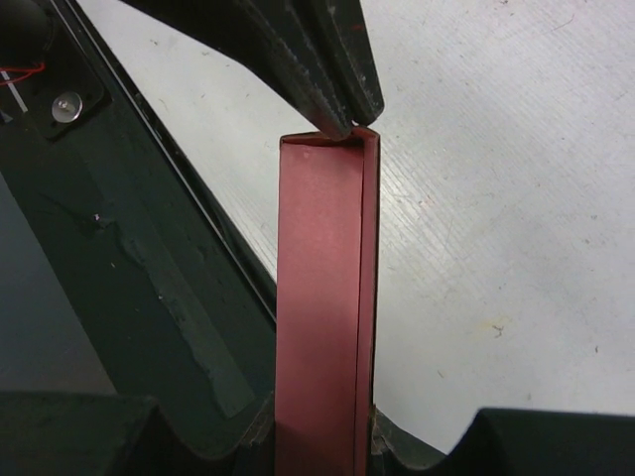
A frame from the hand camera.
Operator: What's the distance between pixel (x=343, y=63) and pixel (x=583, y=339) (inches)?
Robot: Approx. 10.5 in.
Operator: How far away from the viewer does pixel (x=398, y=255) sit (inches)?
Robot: Approx. 11.0 in.
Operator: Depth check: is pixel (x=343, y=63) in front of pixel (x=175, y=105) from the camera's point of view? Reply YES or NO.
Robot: YES.
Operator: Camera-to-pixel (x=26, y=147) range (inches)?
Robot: Approx. 13.9 in.
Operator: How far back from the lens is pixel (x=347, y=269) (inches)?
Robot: Approx. 4.1 in.
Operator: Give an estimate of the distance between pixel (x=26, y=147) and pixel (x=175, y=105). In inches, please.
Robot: Approx. 5.8 in.
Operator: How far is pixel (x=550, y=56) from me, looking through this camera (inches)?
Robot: Approx. 11.1 in.
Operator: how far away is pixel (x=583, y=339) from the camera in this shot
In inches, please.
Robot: Approx. 9.9 in.
